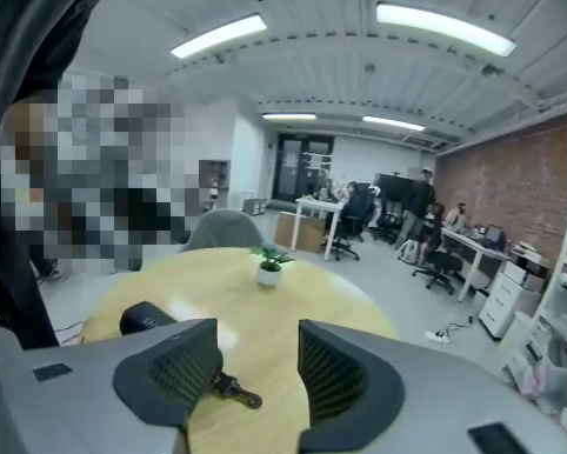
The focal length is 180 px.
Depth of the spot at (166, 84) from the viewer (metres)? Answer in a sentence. It's 2.65 meters away.
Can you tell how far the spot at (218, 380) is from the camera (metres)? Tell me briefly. 0.16 meters, roughly.
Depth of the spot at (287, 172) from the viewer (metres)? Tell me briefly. Depth: 5.50 meters.
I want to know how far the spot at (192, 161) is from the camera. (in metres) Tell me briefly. 3.95 meters or so.
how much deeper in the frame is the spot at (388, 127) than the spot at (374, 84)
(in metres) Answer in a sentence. The spot at (388, 127) sits 1.35 meters further back.
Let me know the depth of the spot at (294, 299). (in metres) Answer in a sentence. It's about 0.36 meters away.
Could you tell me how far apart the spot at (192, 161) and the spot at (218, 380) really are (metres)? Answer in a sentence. It's about 4.74 meters.
